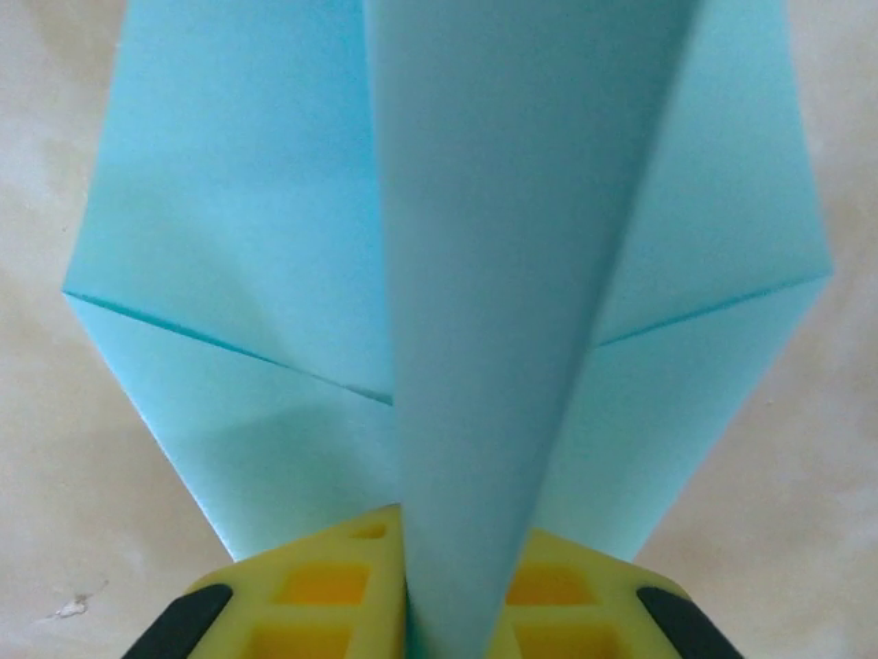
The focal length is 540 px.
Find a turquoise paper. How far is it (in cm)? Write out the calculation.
Position in the image: (590, 397)
Opposite edges: (87, 328), (792, 328)
Size in the image = 792 - 87 = 705 px
True size ≈ 10.7 cm
Distance = focal length × true size / size in the image = 540 × 10.7 / 705 = 8.2 cm
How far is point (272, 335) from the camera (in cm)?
7.8
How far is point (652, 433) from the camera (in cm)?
8.8
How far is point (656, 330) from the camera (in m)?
0.081
